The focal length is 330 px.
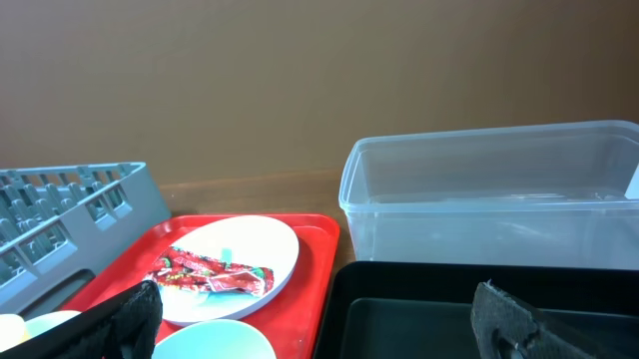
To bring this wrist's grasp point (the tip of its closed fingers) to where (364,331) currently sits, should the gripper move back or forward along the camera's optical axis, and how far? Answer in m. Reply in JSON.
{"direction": "forward", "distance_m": 0.198}

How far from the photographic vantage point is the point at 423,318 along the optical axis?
0.965 ft

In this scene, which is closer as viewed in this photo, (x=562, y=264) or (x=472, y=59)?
(x=562, y=264)

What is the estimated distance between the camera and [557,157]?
38.9 cm

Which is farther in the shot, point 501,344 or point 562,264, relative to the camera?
point 562,264

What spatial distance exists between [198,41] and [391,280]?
51.3 cm

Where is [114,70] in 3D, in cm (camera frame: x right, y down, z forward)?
(-38.7, -20.8, 61.4)

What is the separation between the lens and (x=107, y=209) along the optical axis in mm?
449

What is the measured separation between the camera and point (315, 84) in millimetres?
577

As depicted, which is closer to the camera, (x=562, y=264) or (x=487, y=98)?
(x=562, y=264)

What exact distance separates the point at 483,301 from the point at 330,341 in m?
0.211

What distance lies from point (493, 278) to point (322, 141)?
1.310ft

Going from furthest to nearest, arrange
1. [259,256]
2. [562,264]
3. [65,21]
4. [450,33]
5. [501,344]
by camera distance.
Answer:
[65,21], [450,33], [259,256], [562,264], [501,344]

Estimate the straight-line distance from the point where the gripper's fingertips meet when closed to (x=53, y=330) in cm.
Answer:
6.1

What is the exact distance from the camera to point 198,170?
0.686 metres

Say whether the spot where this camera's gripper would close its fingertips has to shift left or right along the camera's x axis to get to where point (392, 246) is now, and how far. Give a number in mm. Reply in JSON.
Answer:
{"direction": "right", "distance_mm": 73}

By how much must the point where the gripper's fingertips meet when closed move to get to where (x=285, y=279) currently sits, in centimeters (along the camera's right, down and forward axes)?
(-3.3, 7.1, 24.5)

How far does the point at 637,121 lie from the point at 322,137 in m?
0.525

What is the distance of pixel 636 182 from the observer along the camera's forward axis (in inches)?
13.25

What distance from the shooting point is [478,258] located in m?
0.293

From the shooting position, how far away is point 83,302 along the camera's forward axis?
0.377m

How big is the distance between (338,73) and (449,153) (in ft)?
0.811

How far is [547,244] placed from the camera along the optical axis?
268mm

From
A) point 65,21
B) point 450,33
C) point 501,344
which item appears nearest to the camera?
point 501,344

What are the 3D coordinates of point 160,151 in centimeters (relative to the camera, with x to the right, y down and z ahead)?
(-32.9, -5.8, 67.9)

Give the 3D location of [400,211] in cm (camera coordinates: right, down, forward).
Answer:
(7.3, 2.9, 28.2)

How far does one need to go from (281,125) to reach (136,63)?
294 mm
